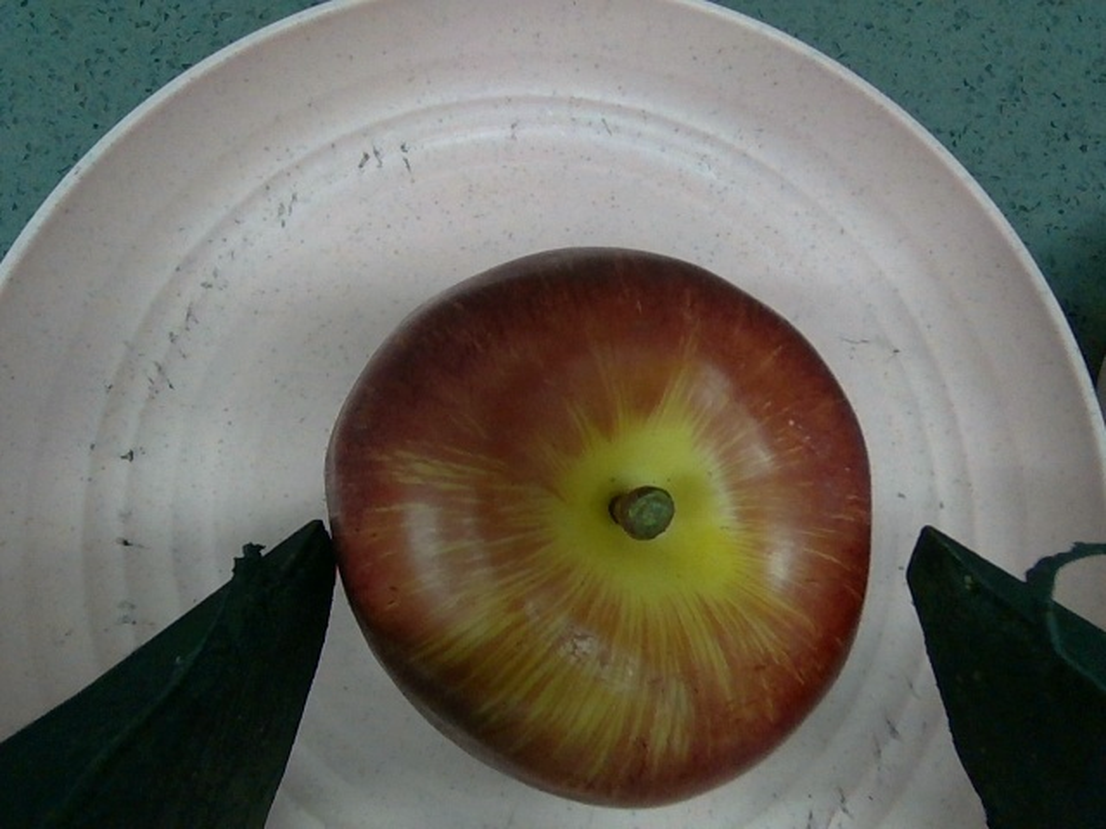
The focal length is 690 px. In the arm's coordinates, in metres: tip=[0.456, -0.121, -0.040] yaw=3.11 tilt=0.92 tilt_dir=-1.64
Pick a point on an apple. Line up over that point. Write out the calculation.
Apple: at (600, 491)
Going straight down, the gripper lands at: (621, 549)
Error right in the image ≈ -0.007 m
Error up in the image ≈ 0.001 m
Image right, in the arm's axes = (cos(yaw), sin(yaw)) = (cos(3.11), sin(3.11)) = (-1.000, 0.032)
Image up, in the arm's axes = (-sin(yaw), cos(yaw)) = (-0.032, -1.000)
Move = error right × image right + error up × image up = -0.007 × (-1.000, 0.032) + 0.001 × (-0.032, -1.000) = (0.007, -0.001) m
New position = tip + move = (0.456, -0.121) + (0.007, -0.001) = (0.463, -0.122) m
Length of the move = √(0.007² + (-0.001)²) = 0.007 m
Lined up to begin with (within 0.02 m)? 0.007 < 0.02, so yes
